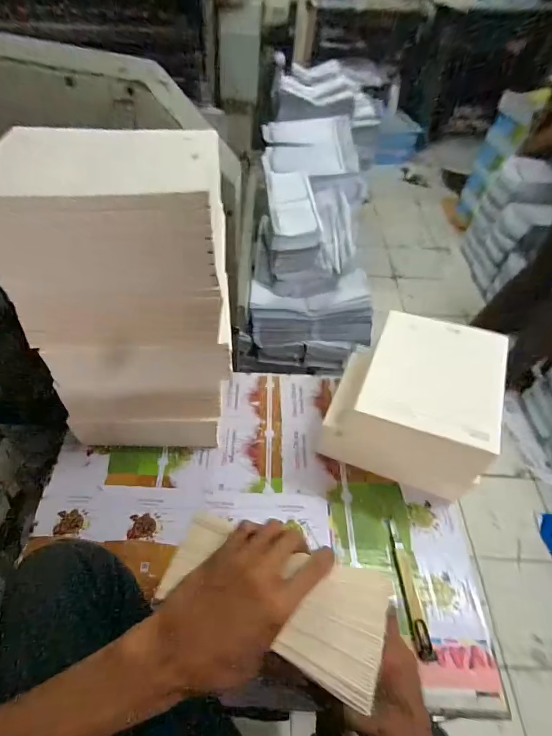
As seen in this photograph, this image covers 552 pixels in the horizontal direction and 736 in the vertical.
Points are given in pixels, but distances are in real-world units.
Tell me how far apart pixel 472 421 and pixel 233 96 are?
1.21 metres

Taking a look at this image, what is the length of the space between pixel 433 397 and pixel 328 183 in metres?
1.15

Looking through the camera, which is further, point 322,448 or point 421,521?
point 322,448

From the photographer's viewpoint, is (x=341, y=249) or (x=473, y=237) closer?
(x=341, y=249)

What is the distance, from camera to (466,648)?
0.44 metres

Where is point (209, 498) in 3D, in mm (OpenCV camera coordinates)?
(-98, 196, 542)

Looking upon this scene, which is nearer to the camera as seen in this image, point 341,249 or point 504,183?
point 341,249

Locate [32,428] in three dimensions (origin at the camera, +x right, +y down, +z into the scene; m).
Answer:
(-0.366, 0.093, 0.544)

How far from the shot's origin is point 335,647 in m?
0.25

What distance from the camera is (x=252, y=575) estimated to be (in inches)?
9.67

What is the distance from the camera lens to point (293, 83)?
1958mm

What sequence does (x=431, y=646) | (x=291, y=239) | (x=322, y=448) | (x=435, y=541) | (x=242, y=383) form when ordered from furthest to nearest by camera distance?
(x=291, y=239)
(x=242, y=383)
(x=322, y=448)
(x=435, y=541)
(x=431, y=646)

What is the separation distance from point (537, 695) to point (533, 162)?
2077 millimetres

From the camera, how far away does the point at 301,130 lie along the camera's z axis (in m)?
1.78

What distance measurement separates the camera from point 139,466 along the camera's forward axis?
0.56 metres

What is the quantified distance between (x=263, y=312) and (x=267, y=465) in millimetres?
514

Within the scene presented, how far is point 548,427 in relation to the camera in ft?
5.02

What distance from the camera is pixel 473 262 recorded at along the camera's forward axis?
2269 mm

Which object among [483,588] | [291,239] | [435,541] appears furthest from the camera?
[483,588]

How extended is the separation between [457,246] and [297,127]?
1.32m

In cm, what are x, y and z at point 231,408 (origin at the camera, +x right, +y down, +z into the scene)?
(-7.8, 7.6, 65.6)

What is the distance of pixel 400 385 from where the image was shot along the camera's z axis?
50.3 centimetres

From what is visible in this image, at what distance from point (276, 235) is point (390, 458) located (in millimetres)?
600
